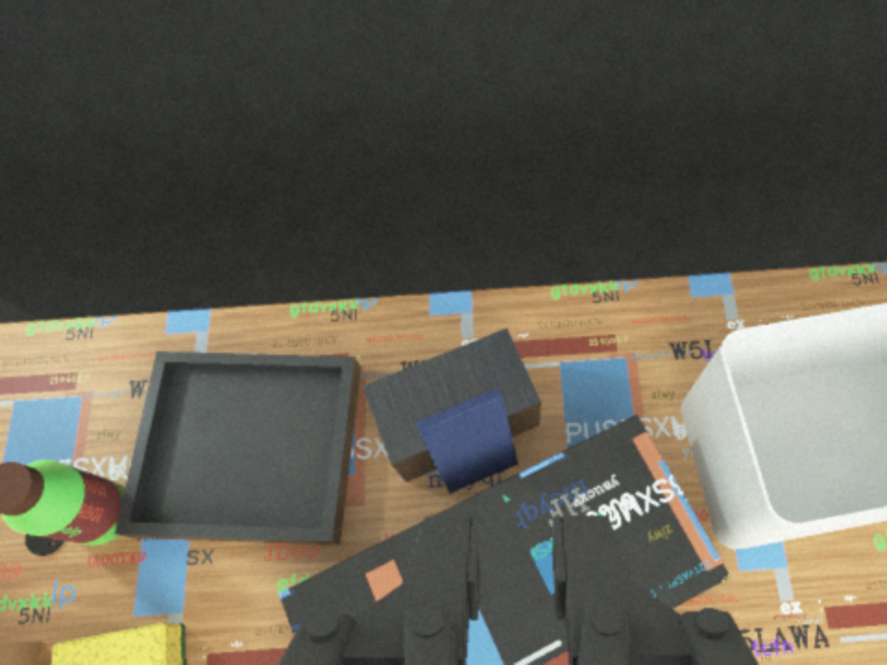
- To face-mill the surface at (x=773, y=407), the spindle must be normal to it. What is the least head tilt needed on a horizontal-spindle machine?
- 90°
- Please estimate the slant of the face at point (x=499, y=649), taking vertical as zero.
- 90°
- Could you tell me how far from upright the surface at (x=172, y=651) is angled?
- 1°
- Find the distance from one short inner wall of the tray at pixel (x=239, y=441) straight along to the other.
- 5.2 inches
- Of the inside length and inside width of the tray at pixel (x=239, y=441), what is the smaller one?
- 4.5 inches
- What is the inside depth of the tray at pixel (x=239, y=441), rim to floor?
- 0.6 inches
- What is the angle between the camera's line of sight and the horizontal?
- 67°
